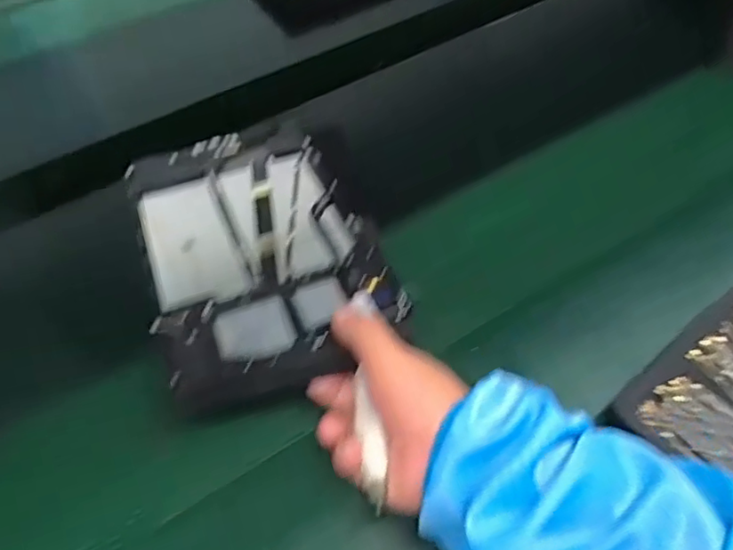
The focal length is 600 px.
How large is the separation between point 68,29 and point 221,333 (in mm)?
554

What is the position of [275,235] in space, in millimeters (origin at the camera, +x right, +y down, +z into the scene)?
(-65, -28, 432)

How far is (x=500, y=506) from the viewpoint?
26.3cm

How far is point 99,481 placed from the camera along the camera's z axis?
374 millimetres

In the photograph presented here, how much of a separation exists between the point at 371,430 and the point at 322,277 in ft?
0.37

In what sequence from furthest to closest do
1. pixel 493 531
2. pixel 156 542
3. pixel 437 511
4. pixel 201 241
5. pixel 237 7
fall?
pixel 237 7
pixel 201 241
pixel 156 542
pixel 437 511
pixel 493 531

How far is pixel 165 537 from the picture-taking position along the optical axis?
34.1 cm

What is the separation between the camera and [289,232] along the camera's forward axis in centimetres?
43.2

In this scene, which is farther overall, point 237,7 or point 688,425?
point 237,7

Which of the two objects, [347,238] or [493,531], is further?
[347,238]

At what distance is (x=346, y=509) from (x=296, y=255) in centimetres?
16.7

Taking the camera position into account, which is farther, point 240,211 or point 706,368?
point 240,211

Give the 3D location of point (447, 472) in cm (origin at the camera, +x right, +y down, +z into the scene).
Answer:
(3.8, 9.3, 28.4)

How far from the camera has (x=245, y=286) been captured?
396mm

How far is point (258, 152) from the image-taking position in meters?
0.50

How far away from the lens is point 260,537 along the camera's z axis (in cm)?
34.2

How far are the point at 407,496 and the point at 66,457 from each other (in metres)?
0.23

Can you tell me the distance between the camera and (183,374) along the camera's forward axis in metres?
0.35

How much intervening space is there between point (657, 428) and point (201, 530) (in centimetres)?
27.6

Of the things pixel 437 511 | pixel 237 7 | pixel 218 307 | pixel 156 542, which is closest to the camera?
pixel 437 511

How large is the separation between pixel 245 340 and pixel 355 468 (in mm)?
102

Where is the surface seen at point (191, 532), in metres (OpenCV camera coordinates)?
(-0.099, 0.146, 0.342)

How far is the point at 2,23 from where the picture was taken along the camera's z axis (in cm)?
71.6
